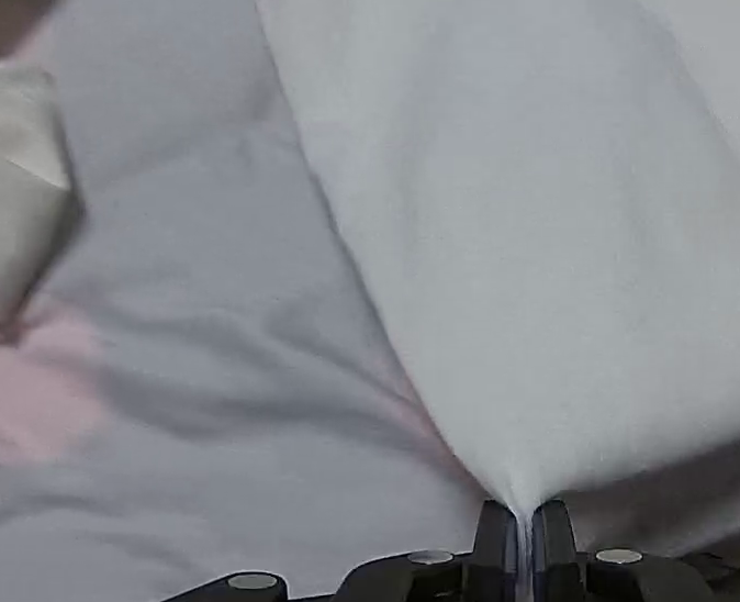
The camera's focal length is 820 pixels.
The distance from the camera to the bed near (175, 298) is 29.1 cm.
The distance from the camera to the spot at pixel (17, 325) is 29.5 cm.
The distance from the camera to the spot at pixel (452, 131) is 28.1 cm.
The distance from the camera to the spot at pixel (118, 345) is 28.8 cm.
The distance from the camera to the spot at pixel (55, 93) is 32.2 cm.
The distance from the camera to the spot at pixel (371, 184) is 27.8 cm.
